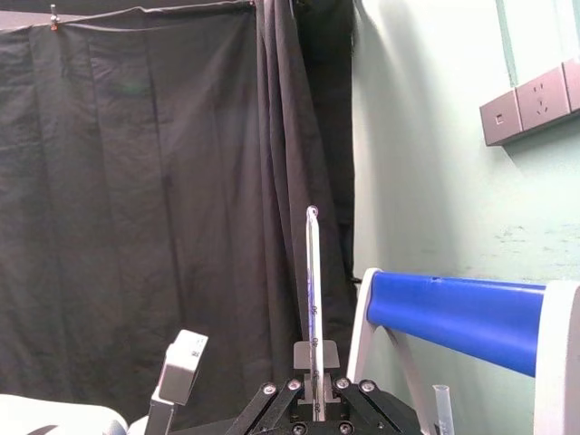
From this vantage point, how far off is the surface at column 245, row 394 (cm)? It's 115.4 cm away.
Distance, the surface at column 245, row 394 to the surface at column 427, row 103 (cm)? Just about 103.6 cm.
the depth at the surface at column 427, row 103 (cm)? 94.7 cm, roughly.
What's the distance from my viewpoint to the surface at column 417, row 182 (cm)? Around 101.8 cm.
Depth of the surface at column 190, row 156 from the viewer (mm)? 1194 mm.
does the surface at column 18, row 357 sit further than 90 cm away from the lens yep
